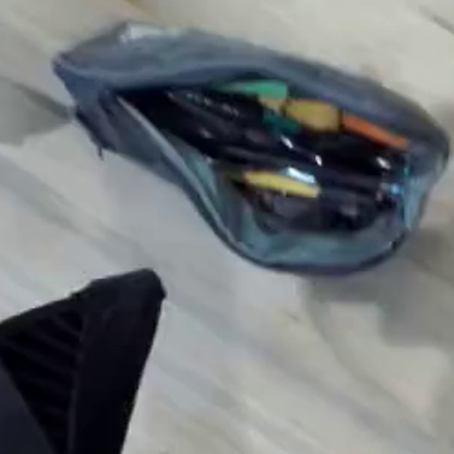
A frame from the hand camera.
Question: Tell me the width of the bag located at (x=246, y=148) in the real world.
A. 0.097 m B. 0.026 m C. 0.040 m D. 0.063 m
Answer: A

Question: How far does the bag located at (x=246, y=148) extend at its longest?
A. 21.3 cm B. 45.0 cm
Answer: A

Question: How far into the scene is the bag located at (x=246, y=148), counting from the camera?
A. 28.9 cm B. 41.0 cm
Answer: B

